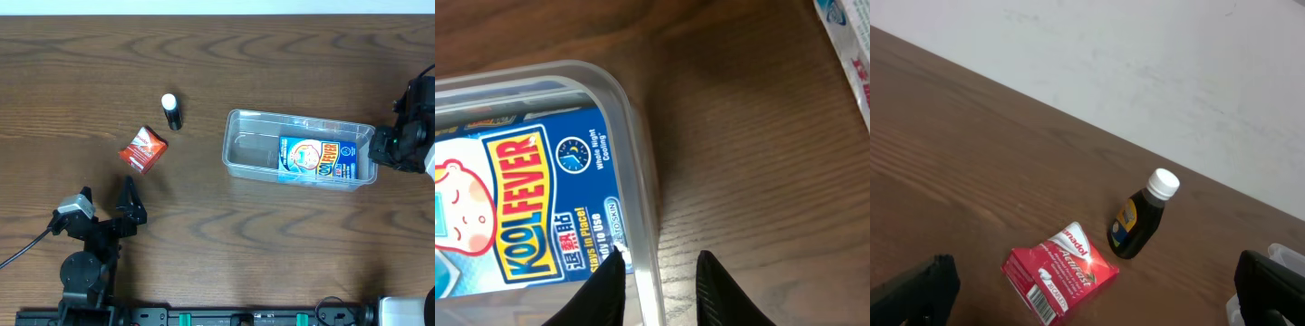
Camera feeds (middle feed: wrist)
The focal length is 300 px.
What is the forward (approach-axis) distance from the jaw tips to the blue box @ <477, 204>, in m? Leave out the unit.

0.083

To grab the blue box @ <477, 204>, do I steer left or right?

left

